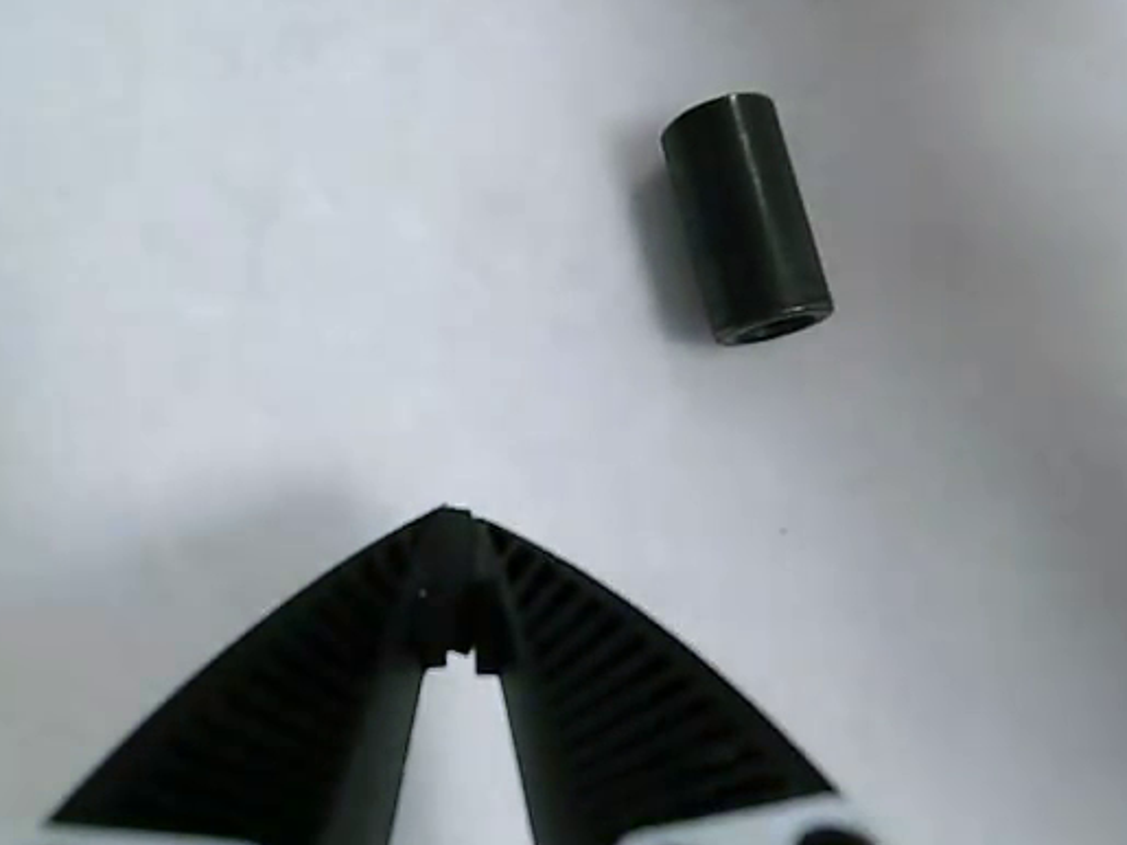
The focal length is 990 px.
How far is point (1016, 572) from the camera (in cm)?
14.7
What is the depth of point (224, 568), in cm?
15.3
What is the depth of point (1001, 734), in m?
0.14
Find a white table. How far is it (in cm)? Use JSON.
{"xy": [156, 200], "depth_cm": 16.5}
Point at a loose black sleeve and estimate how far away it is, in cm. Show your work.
Location: (745, 220)
Endpoints: (684, 235), (802, 201)
Apparent span = sqrt((802 - 684)^2 + (235 - 201)^2) = 123 px
Actual span ≈ 1.8 cm
Depth = focal length * actual span / apparent span = 990 * 1.8 / 123 = 14.5 cm
